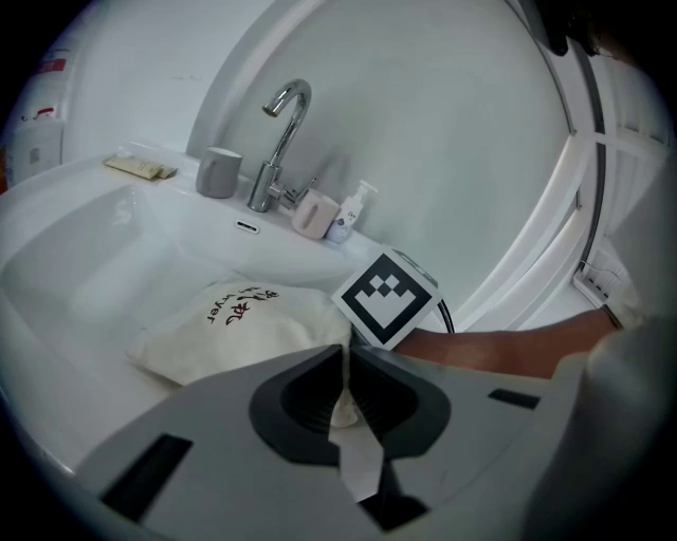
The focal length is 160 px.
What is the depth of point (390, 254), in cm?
11.9
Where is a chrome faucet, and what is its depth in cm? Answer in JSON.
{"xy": [285, 140], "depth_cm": 25.4}
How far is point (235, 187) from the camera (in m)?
0.30
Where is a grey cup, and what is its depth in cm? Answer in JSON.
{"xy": [219, 172], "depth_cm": 23.6}
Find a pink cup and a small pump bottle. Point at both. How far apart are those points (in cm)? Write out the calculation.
Pink cup: pixel (314, 215), depth: about 31.9 cm
Small pump bottle: pixel (354, 208), depth: about 36.6 cm
Offset in the image plane: about 9.3 cm
Depth offset = 36.6 - 31.9 = 4.7 cm
Distance = sqrt(offset in the image plane^2 + depth offset^2) = sqrt(9.3^2 + 4.7^2) = 10.4 cm
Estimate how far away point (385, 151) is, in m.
0.47
